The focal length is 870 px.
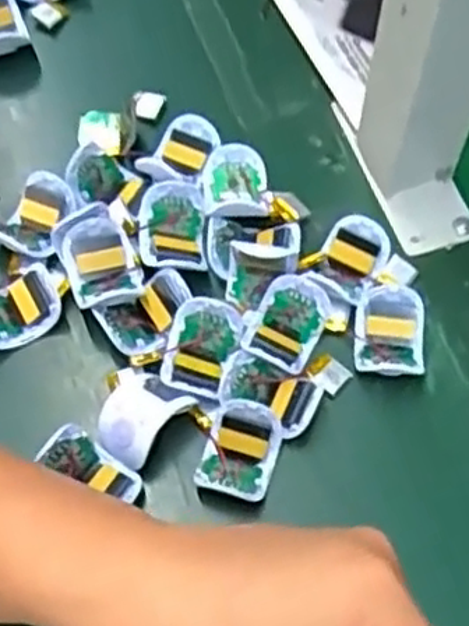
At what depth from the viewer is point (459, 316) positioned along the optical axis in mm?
405

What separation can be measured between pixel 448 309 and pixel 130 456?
0.163 m

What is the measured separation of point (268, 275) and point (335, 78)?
12.6 cm

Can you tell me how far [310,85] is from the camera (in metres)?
0.475

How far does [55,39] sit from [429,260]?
0.236 meters

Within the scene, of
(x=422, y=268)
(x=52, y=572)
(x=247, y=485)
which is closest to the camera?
(x=52, y=572)

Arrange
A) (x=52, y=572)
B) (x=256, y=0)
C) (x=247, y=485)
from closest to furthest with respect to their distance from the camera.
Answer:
(x=52, y=572) → (x=247, y=485) → (x=256, y=0)

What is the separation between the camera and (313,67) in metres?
0.475

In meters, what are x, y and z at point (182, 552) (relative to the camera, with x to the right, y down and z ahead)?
(-0.017, 0.078, 0.275)

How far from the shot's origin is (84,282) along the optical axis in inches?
15.73

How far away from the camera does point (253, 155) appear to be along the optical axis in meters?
0.434

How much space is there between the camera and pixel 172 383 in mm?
374

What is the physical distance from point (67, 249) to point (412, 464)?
18.1 cm

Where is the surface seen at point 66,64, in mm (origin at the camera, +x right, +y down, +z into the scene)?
(-89, -130, 490)

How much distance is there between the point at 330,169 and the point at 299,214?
0.134 ft

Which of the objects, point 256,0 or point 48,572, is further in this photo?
point 256,0

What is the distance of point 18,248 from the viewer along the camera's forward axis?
41.2cm

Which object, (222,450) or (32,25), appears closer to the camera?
(222,450)

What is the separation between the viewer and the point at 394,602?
258mm

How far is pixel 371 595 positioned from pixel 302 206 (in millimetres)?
216

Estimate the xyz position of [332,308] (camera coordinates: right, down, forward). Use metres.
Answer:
(0.045, -0.001, 0.397)

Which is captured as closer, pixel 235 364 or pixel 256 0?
pixel 235 364

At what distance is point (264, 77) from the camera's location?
47.1 cm
